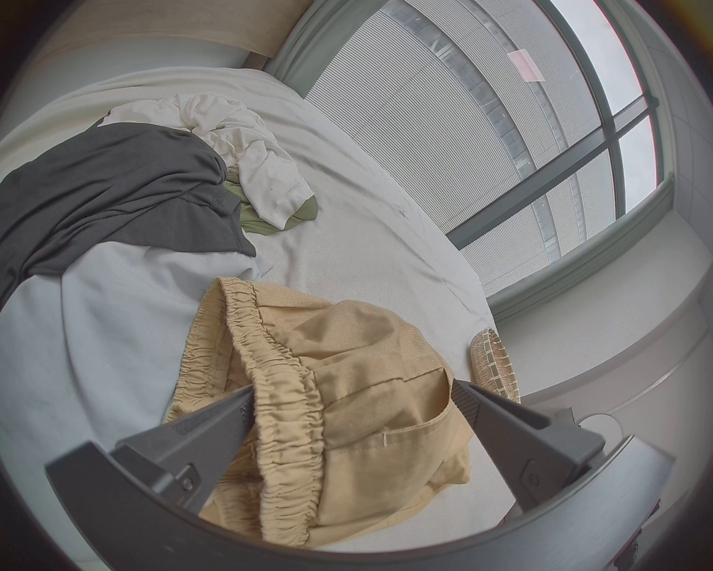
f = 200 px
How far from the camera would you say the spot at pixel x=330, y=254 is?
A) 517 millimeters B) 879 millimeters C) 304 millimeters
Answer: C) 304 millimeters
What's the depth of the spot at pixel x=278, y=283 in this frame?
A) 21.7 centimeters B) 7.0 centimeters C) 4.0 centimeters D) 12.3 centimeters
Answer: A) 21.7 centimeters
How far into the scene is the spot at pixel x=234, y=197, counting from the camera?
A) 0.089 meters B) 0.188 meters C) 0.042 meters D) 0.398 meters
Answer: B) 0.188 meters
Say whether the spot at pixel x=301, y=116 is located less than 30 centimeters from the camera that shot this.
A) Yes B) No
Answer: B) No
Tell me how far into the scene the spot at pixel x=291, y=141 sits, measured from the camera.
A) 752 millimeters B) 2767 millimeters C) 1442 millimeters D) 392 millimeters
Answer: D) 392 millimeters
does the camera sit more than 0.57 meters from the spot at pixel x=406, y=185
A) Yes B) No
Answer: A) Yes
